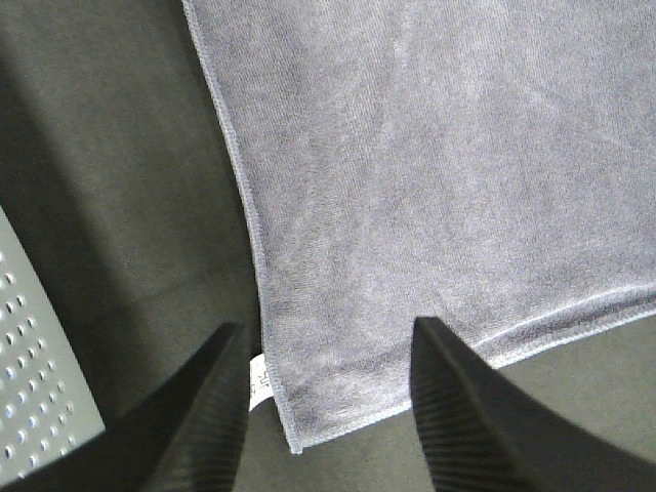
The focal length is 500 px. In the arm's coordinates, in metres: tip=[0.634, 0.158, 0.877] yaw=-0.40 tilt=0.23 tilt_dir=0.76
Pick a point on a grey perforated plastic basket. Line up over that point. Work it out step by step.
Grey perforated plastic basket: pixel (48, 415)
Where the gripper would land: (294, 241)
Gap right in the picture: about -0.102 m
Gap up in the picture: about -0.063 m
Picture right, in the arm's axes = (cos(yaw), sin(yaw)) = (cos(-0.40), sin(-0.40)) = (0.921, -0.389)
Picture up, in the arm's axes = (-sin(yaw), cos(yaw)) = (0.389, 0.921)
Move = gap right * picture right + gap up * picture up = -0.102 * (0.921, -0.389) + (-0.063) * (0.389, 0.921) = (-0.118, -0.018) m
Goal = tip + move = (0.634, 0.158) + (-0.118, -0.018) = (0.516, 0.140) m
Length of the move = sqrt((-0.118)^2 + (-0.018)^2) = 0.119 m
Lined up already (within 0.02 m)? 0.119 >= 0.02, so no
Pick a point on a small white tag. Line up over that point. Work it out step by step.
Small white tag: pixel (260, 384)
Where the gripper would land: (294, 241)
Gap right in the picture: about -0.017 m
Gap up in the picture: about -0.075 m
Picture right, in the arm's axes = (cos(yaw), sin(yaw)) = (cos(-0.40), sin(-0.40)) = (0.921, -0.389)
Picture up, in the arm's axes = (-sin(yaw), cos(yaw)) = (0.389, 0.921)
Move = gap right * picture right + gap up * picture up = -0.017 * (0.921, -0.389) + (-0.075) * (0.389, 0.921) = (-0.045, -0.062) m
Goal = tip + move = (0.634, 0.158) + (-0.045, -0.062) = (0.589, 0.096) m
Length of the move = sqrt((-0.045)^2 + (-0.062)^2) = 0.077 m
Lined up already (within 0.02 m)? 0.077 >= 0.02, so no
